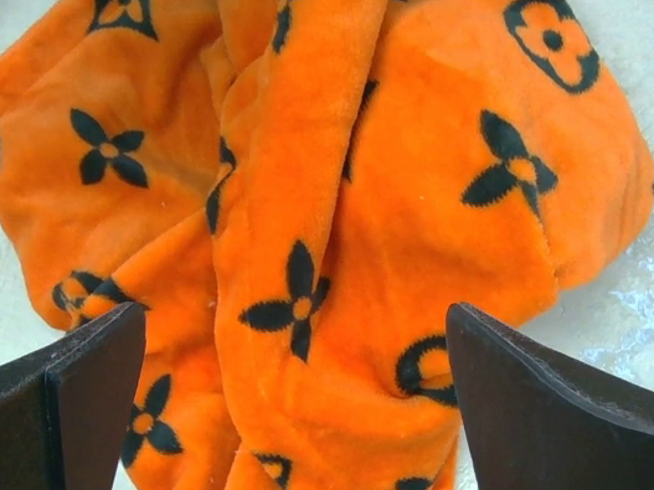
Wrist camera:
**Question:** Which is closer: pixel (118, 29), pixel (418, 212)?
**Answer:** Looks like pixel (418, 212).

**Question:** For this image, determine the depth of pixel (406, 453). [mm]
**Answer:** I'd estimate 244 mm.

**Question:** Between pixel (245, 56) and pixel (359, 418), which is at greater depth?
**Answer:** Looks like pixel (245, 56).

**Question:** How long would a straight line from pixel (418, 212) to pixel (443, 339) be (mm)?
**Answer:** It comes to 53 mm.

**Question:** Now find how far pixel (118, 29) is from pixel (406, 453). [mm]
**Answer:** Around 276 mm, point to point.

